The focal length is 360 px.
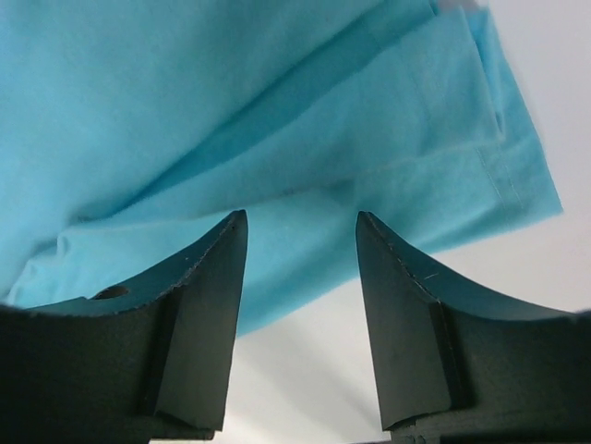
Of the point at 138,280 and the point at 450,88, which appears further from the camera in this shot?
the point at 450,88

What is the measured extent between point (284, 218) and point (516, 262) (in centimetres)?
12.3

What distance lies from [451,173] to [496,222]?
33mm

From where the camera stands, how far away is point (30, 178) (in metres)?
0.194

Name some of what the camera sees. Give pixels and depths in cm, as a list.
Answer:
- folded cloth [185, 92]: 15.2 cm

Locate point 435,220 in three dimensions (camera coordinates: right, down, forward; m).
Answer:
(0.068, 0.004, 0.179)

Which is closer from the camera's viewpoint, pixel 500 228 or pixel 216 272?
pixel 216 272

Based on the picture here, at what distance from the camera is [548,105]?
0.148 m

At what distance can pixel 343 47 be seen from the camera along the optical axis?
15.3 cm

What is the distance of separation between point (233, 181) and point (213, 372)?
0.309ft

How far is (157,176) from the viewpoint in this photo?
18.9 centimetres

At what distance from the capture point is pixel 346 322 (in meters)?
0.218

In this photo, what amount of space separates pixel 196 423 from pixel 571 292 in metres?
0.199

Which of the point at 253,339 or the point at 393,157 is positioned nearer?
the point at 393,157

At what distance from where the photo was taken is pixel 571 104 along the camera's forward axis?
147mm

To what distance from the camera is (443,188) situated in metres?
0.171

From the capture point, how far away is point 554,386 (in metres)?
0.043

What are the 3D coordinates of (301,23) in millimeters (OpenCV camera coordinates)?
(1, -75, 144)
